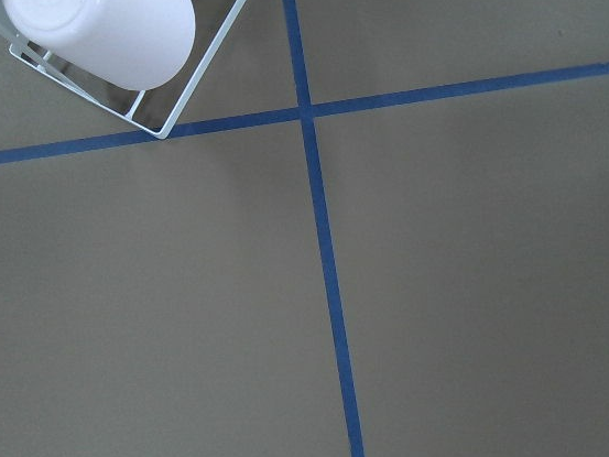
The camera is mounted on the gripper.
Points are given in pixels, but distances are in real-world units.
Estimate the distance that separates point (220, 253) and point (57, 348).
roughly 14.2cm
Please report the distance between the lens and point (534, 246).
roughly 39.1cm
How far away from the viewer does point (75, 150) sit?
roughly 39.4cm
how far is point (330, 183) from point (534, 246) in real life
roughly 16.3cm
Would you say point (220, 253) sits under 20cm away from the camera?
no
What's the spatial distance between point (325, 180) and point (11, 388)?
roughly 28.4cm
